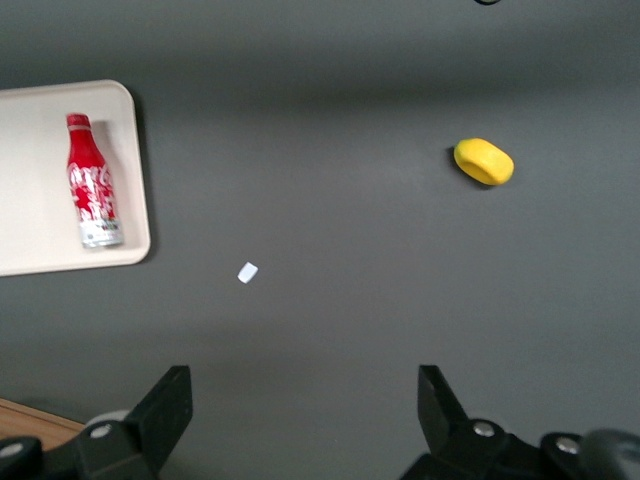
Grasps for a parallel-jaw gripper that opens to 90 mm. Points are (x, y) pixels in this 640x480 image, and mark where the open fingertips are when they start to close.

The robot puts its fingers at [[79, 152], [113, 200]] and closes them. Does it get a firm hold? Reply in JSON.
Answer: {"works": false, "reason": "finger_hits_object"}

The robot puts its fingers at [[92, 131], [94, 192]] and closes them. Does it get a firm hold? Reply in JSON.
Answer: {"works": false, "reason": "too_narrow"}

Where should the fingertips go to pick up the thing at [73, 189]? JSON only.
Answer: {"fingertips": [[66, 187], [124, 174]]}

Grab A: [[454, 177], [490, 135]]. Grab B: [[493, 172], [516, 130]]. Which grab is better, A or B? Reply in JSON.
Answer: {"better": "A", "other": "finger_hits_object"}

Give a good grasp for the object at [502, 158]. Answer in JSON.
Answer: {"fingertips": [[475, 187], [500, 146]]}

